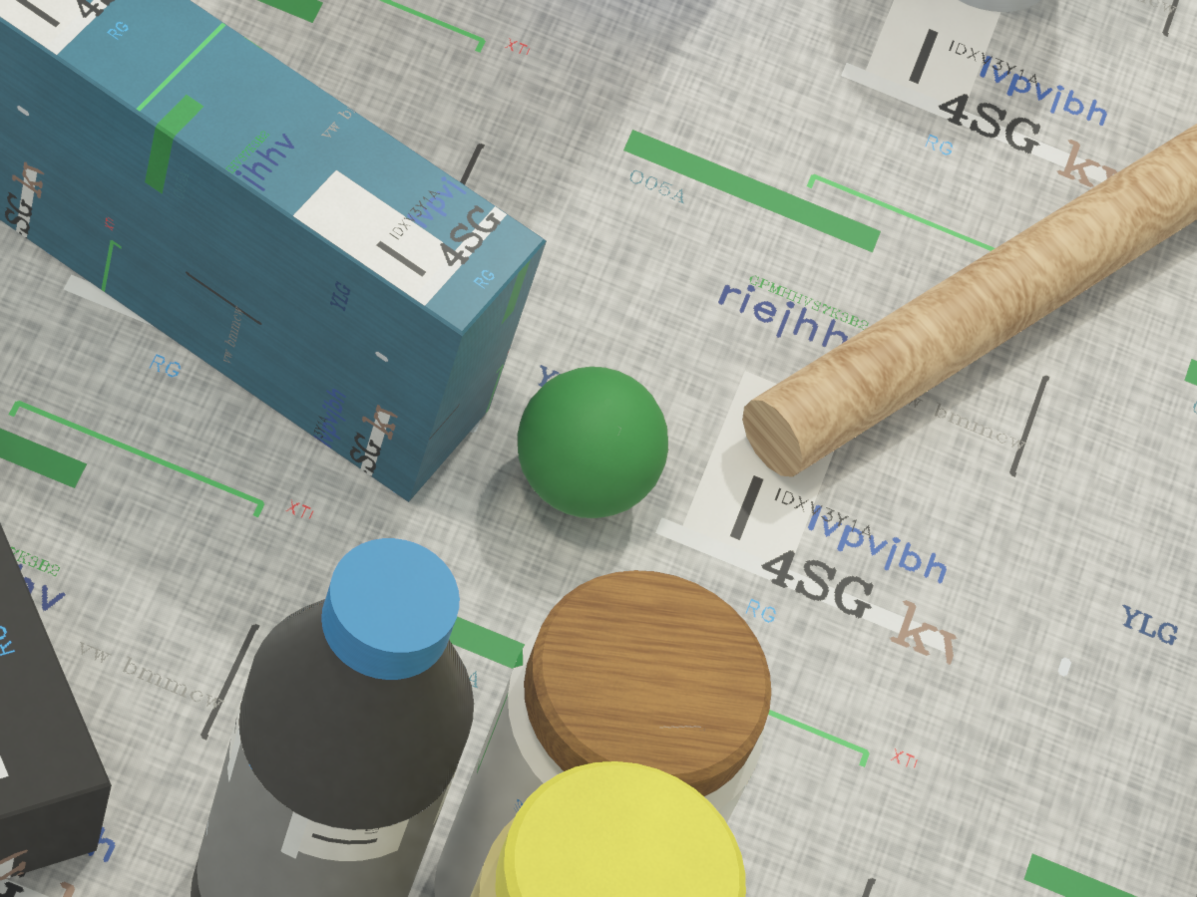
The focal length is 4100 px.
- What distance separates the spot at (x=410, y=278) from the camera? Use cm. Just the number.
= 107.5
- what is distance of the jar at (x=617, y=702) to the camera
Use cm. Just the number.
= 97.0
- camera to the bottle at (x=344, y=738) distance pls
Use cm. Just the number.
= 95.3
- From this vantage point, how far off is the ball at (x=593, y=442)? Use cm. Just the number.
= 111.8
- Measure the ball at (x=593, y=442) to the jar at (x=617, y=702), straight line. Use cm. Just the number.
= 16.1
